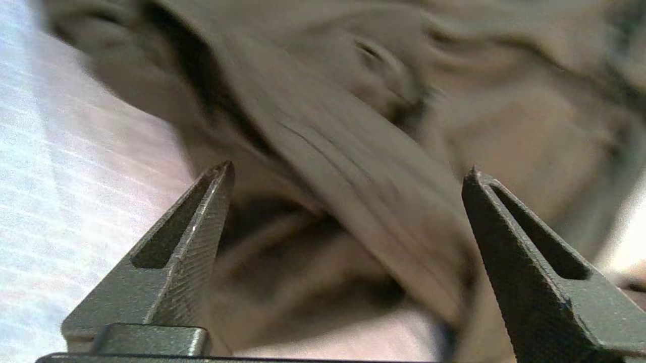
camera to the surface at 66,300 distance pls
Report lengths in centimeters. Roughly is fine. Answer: 13 cm
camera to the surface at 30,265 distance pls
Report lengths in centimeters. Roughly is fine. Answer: 12 cm
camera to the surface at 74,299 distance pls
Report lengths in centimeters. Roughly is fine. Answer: 13 cm
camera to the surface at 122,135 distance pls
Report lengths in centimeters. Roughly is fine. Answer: 14 cm
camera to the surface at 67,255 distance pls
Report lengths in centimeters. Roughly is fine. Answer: 13 cm
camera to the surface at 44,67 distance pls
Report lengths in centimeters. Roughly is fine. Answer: 13 cm
